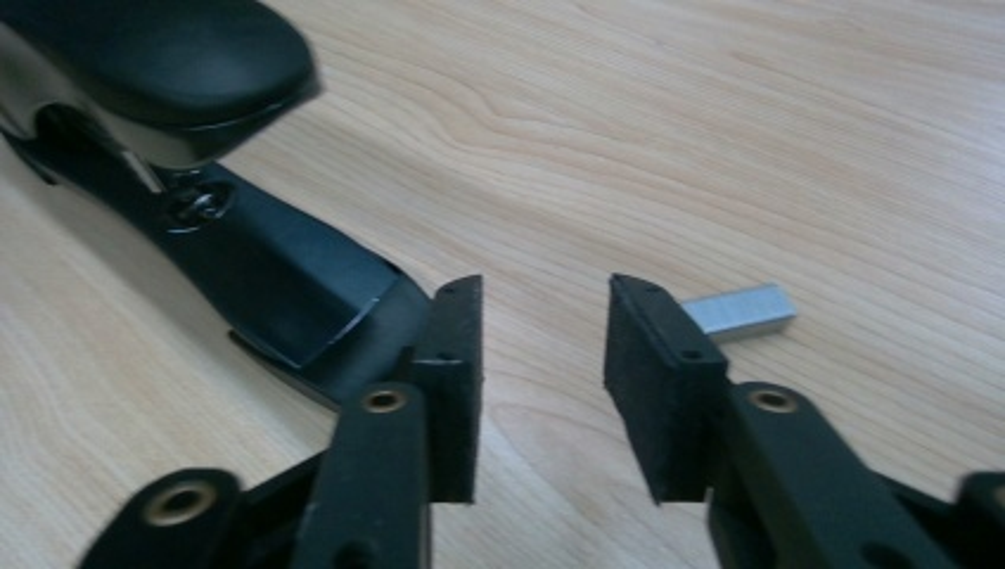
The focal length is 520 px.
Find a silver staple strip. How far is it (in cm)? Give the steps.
Pixel: (740, 311)
Edge pixels: (735, 292), (744, 337)
Size in the image = sqrt((744 - 735)**2 + (337 - 292)**2) = 46 px
Physical size ~ 1.4 cm
Depth = focal length * physical size / size in the image = 520 * 1.4 / 46 = 15.8 cm
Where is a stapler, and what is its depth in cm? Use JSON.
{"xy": [285, 271], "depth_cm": 17.0}
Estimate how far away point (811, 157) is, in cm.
21.4
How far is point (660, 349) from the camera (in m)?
0.078
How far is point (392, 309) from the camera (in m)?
0.160
